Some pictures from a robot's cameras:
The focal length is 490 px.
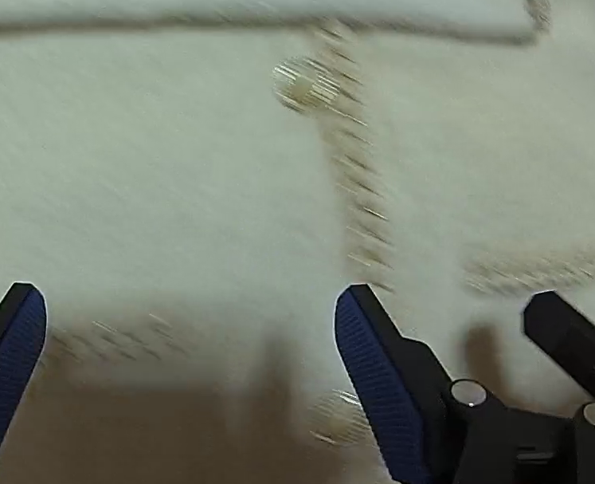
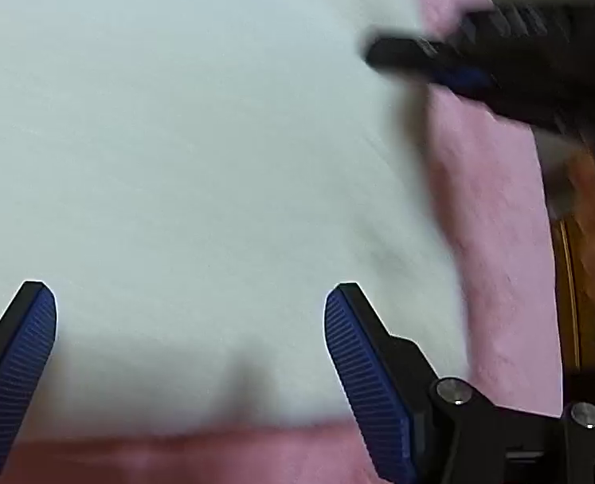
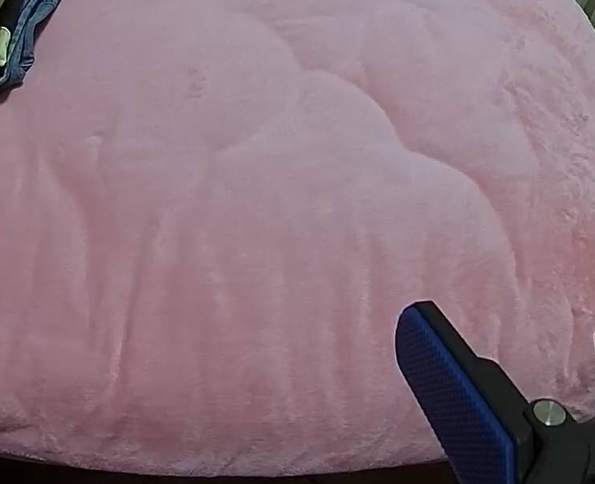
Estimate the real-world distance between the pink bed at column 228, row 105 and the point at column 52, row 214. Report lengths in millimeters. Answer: approximately 234 millimeters
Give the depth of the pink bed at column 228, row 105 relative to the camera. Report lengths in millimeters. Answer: approximately 544 millimeters
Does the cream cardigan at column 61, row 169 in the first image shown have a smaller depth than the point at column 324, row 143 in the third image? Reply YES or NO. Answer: YES
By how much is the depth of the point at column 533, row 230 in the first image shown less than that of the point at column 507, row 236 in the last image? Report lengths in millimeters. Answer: 323 millimeters
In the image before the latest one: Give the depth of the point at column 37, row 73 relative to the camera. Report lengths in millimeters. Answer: approximately 228 millimeters
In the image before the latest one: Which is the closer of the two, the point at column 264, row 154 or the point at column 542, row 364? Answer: the point at column 264, row 154
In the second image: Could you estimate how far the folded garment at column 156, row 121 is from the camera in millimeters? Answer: approximately 252 millimeters
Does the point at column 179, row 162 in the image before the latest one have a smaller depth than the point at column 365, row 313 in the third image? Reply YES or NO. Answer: YES
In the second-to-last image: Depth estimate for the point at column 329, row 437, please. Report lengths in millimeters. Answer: approximately 283 millimeters
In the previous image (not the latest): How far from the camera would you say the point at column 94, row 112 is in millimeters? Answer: approximately 238 millimeters
